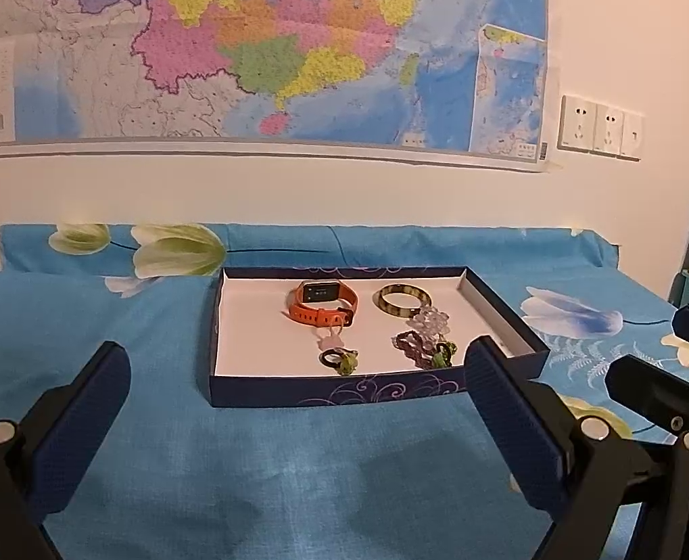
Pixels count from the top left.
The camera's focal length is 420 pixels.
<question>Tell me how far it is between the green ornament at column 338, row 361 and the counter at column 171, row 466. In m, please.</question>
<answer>0.172 metres</answer>
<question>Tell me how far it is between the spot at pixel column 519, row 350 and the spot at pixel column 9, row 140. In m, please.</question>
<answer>0.668 metres</answer>
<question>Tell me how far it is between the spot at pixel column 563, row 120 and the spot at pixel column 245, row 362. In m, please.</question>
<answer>0.595 metres</answer>
